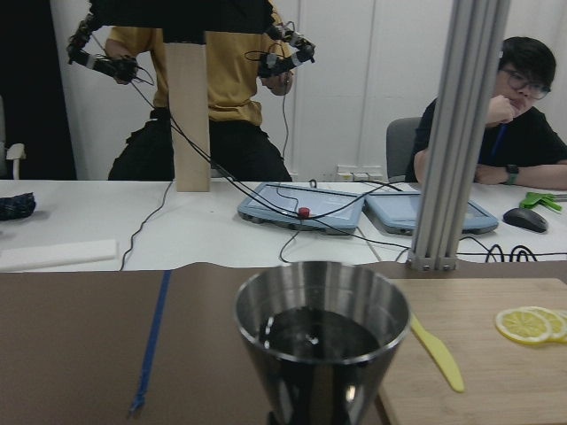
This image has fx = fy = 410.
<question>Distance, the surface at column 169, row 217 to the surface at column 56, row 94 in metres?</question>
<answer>1.489 meters</answer>
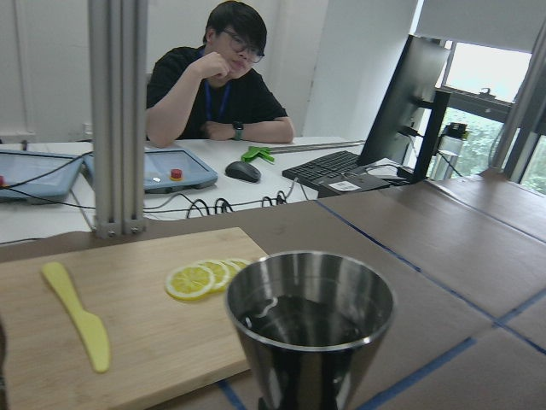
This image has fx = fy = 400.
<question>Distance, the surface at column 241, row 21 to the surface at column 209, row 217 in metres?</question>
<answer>0.871 meters</answer>
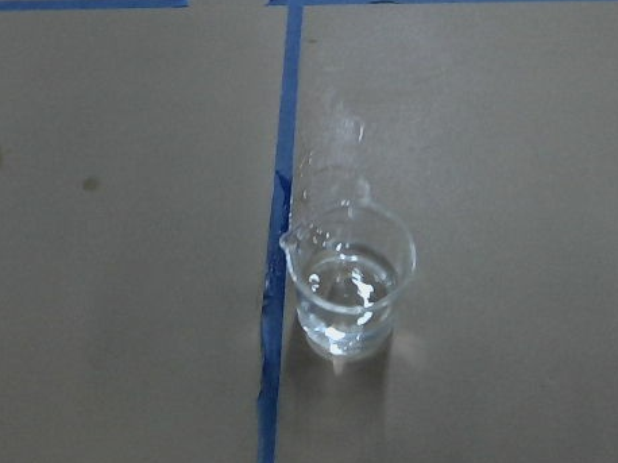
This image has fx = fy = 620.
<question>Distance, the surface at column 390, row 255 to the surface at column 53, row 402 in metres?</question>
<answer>0.171 meters</answer>
